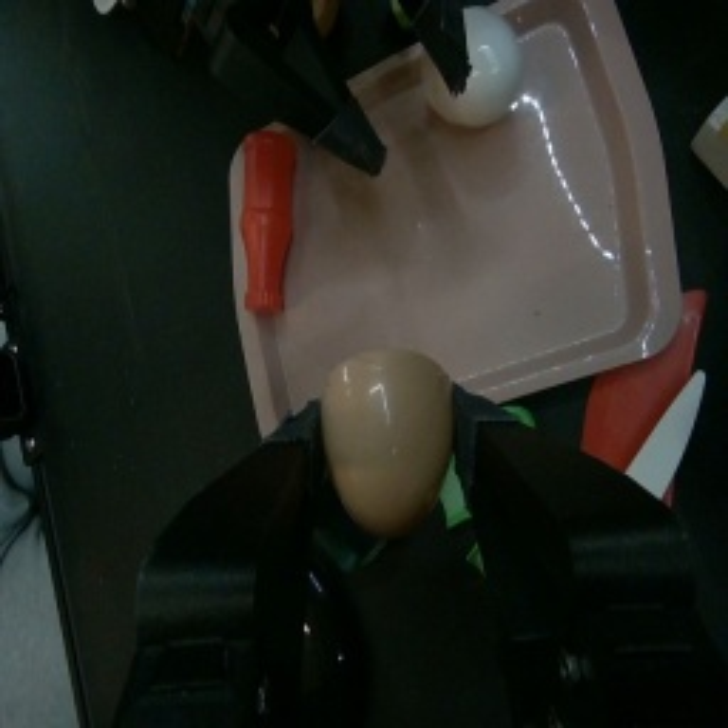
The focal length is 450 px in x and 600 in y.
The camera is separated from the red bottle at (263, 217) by 308 millimeters.
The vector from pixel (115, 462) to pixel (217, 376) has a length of 110 millimeters.
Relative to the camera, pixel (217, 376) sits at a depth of 337 millimeters.
